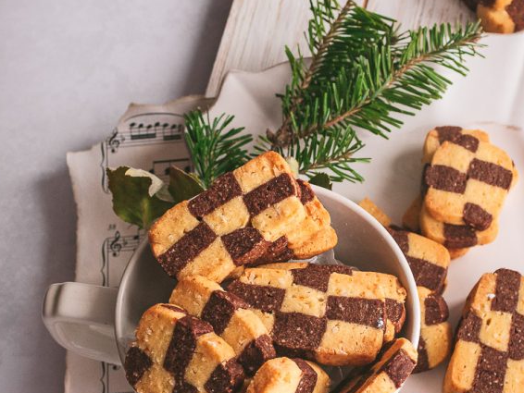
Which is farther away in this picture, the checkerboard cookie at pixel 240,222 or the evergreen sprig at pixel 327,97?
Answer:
For the checkerboard cookie at pixel 240,222 versus the evergreen sprig at pixel 327,97, the deeper object is the evergreen sprig.
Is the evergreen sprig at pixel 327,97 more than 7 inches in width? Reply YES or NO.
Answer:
NO
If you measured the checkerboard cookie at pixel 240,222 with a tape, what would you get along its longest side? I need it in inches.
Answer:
The longest measurement of the checkerboard cookie at pixel 240,222 is around 2.3 inches.
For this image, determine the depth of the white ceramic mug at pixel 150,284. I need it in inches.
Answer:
Along the camera's viewing axis, the white ceramic mug at pixel 150,284 is 17.8 inches out.
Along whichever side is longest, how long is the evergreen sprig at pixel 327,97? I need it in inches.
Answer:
The longest measurement of the evergreen sprig at pixel 327,97 is around 6.3 inches.
